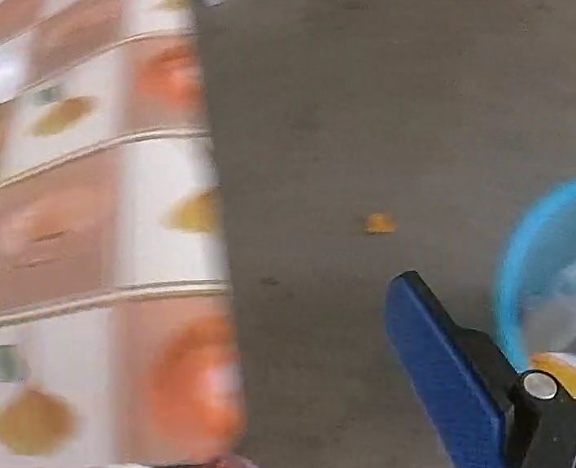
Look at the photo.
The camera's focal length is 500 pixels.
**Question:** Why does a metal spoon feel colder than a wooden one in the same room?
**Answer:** Metal conducts heat away from your hand faster than wood does.

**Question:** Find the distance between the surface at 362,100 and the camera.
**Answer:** 34.6 in

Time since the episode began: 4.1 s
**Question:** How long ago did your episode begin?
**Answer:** 4.1 seconds ago

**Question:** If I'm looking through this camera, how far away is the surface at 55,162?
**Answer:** 11.0 in

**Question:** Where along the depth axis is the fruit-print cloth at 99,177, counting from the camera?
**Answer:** 10.4 in

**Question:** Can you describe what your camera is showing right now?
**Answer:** A blurry view of a dull grey-brown surface with a checked, fruit-like print along the left, a small orange bit near the middle, a dark blue and black gripper part at the lower right and part of a round blue-rimmed object at the right edge.

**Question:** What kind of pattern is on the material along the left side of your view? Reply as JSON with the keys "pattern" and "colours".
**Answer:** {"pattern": "checked squares with fruit-like shapes", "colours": ["white", "orange-pink", "yellow"]}

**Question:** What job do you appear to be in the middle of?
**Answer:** Unclear, perhaps picking up or tidying something

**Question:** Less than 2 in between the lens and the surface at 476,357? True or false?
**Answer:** false

